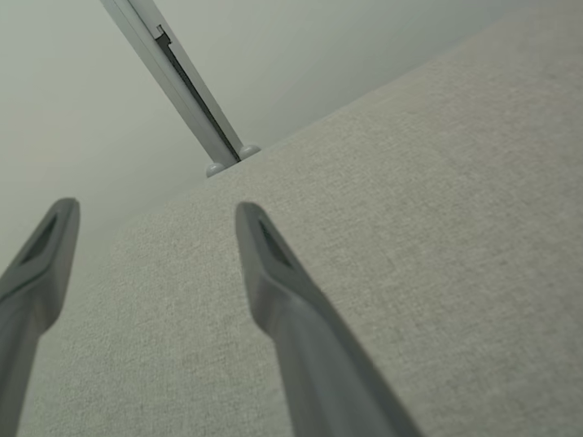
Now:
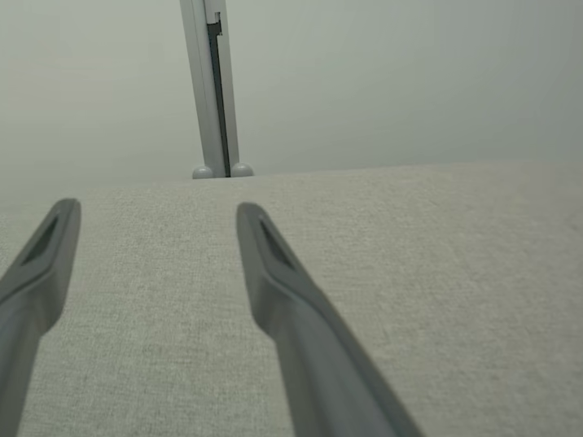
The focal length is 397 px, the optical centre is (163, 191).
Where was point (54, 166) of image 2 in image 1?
[81, 222]
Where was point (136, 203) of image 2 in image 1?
[148, 229]
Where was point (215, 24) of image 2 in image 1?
[161, 36]
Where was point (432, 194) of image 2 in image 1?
[407, 105]
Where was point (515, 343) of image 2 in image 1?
[517, 220]
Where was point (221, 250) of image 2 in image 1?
[227, 242]
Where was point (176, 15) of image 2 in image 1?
[122, 45]
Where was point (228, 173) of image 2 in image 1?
[237, 159]
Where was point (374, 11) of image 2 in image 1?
out of view
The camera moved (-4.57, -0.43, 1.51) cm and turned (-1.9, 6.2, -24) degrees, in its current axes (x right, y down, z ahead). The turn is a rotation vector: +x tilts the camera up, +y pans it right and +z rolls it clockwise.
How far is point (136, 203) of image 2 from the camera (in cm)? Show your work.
Same point in image 1: (148, 229)
Lens distortion: small
With the camera's turn undone = (148, 229) rotated by (1.9, -6.2, 24) degrees = (94, 198)
Parallax in x = 94 − 136 = -42 px
Pixels from centre = 94 − 163 = -69 px
Depth = (focal length × move right − pixels from centre × move ahead) ÷ parallax = (397 × (-4.57) − (-69) × 1.51) ÷ (-42) = (-1814.29 − (-104.19)) ÷ (-42) = -1710.1 ÷ (-42) = 40.7 cm
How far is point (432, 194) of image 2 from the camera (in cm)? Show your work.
Same point in image 1: (407, 105)
Lens distortion: small
With the camera's turn undone = (407, 105) rotated by (1.9, -6.2, 24) degrees = (368, 190)
Parallax in x = 368 − 432 = -64 px
Pixels from centre = 368 − 163 = 205 px
Depth = (focal length × move right − pixels from centre × move ahead) ÷ parallax = (397 × (-4.57) − 205 × 1.51) ÷ (-64) = (-1814.29 − 309.55) ÷ (-64) = -2123.84 ÷ (-64) = 33.2 cm
